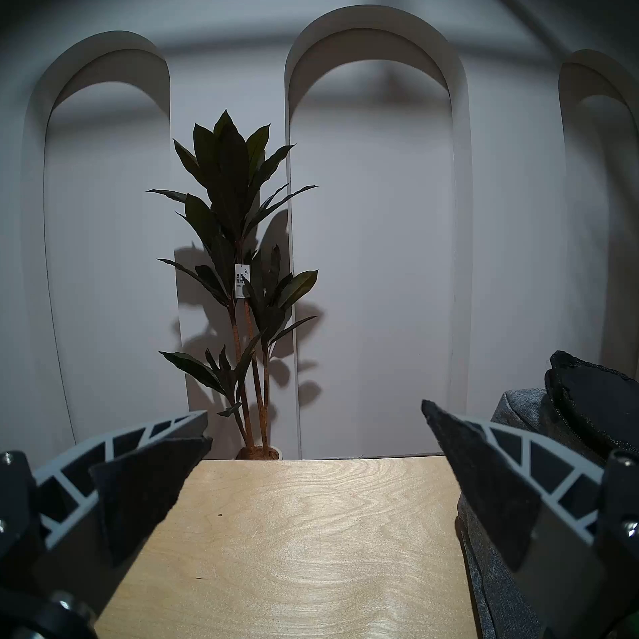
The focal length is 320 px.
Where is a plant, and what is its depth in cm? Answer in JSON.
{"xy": [230, 166], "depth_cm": 101.6}
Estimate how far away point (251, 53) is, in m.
1.217
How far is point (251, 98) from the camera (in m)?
1.251
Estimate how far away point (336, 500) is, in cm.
36.7
